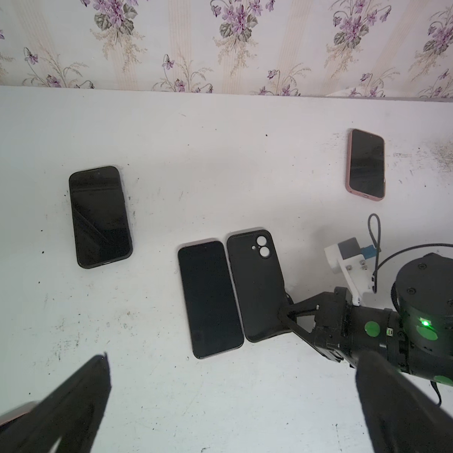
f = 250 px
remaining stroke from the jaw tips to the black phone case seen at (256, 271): 25.7 centimeters
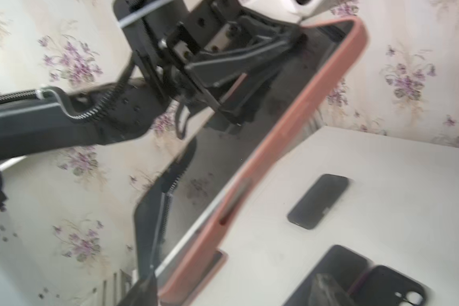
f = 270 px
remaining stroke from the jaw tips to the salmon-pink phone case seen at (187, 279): 0.7 centimeters
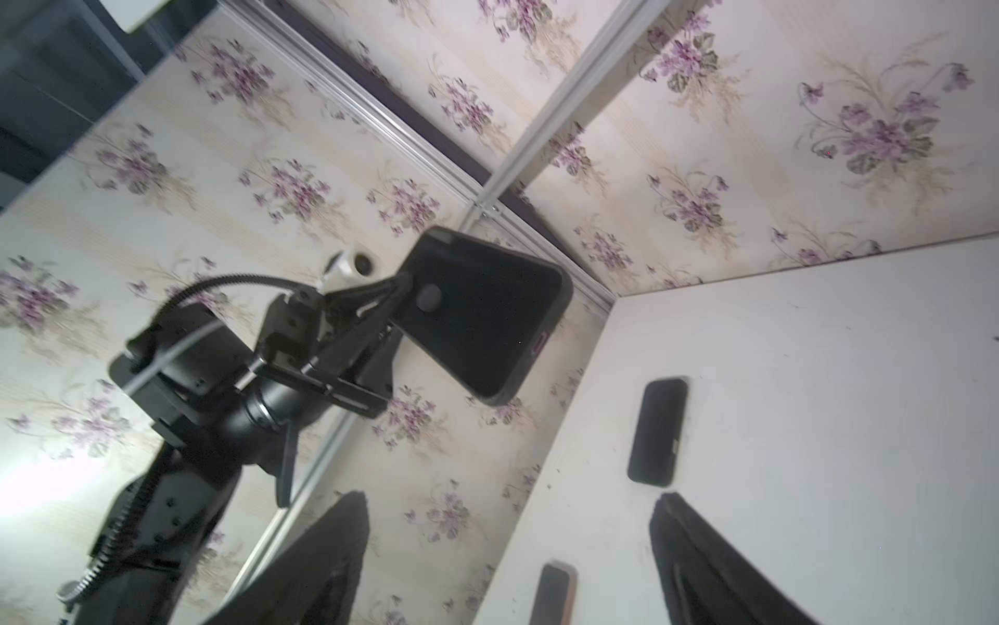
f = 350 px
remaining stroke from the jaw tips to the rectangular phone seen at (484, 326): 10.3 centimeters
